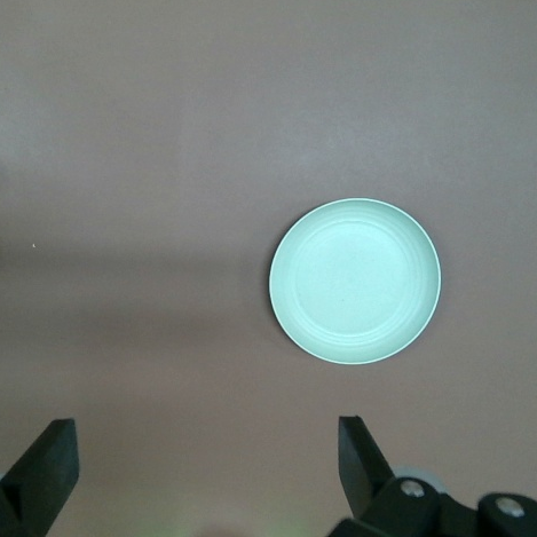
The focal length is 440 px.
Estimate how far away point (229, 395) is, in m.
0.648
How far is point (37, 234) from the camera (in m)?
0.628
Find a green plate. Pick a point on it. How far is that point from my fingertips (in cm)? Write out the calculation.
Where the fingertips would meet: pixel (208, 425), depth ≈ 16.4 cm
Green plate: pixel (355, 270), depth ≈ 60.7 cm
Ahead = object depth − fingertip depth = 60.7 − 16.4 = 44.3 cm
Right of the fingertips ≈ 17.2 cm
Down from the fingertips ≈ -5.1 cm
Distance = √(ahead² + right² + down²) = √(44.3² + 17.2² + (-5.1)²) = 47.8 cm
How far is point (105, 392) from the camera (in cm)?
65.8
